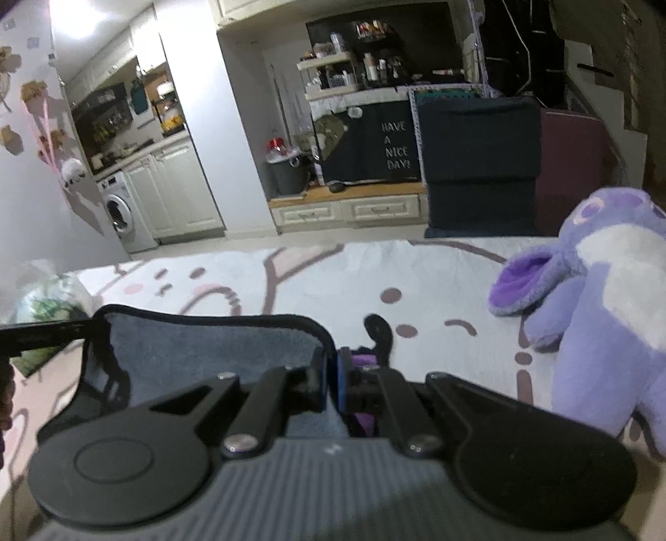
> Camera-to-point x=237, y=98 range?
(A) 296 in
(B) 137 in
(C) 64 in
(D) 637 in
C
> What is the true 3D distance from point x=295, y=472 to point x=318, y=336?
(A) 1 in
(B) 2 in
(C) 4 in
C
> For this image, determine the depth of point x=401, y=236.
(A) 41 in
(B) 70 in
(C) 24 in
B
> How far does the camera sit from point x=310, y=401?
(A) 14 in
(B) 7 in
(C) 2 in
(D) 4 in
D
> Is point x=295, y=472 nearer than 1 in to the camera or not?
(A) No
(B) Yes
A
